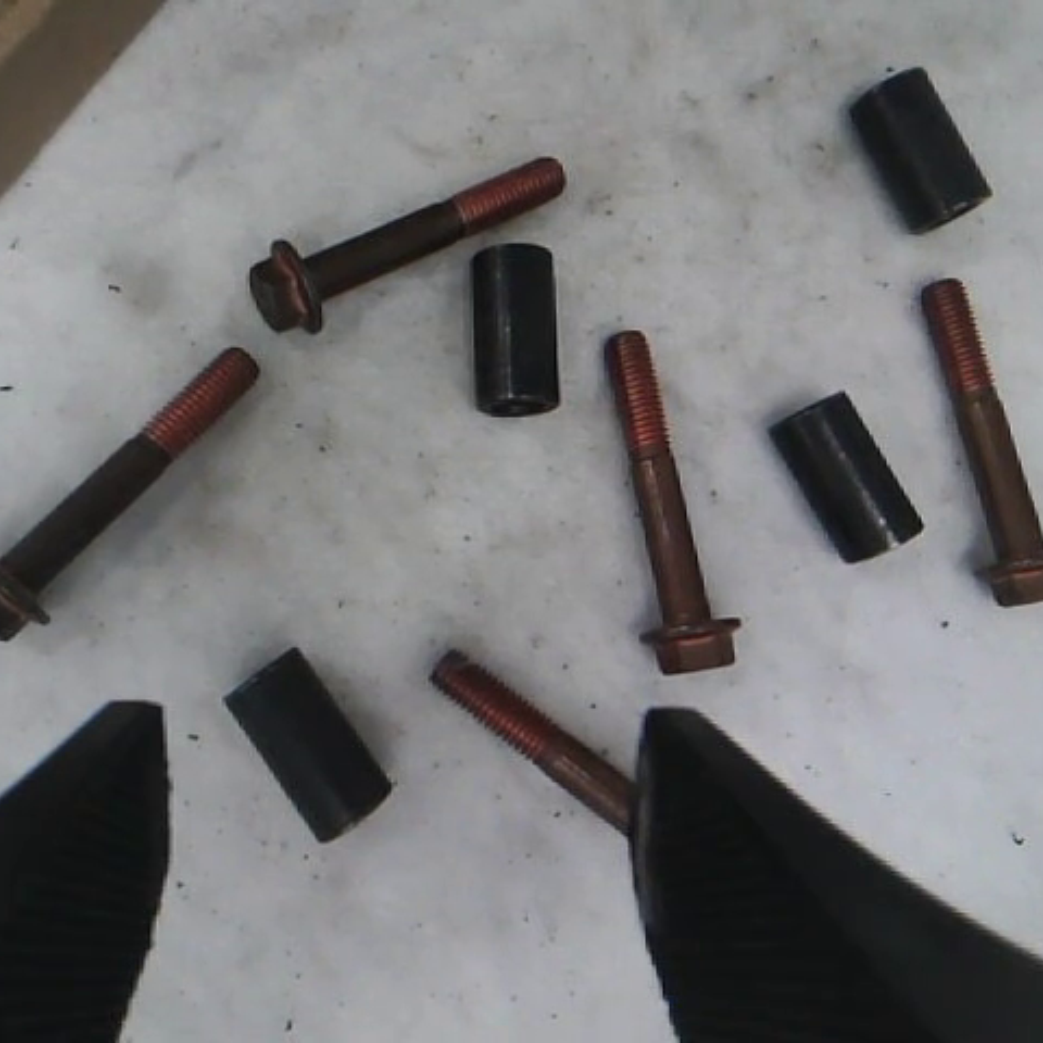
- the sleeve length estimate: 1.3 inches.
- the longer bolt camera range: 8.3 inches.
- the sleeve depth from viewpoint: 7.9 inches.
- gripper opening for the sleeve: 0.6 inches.
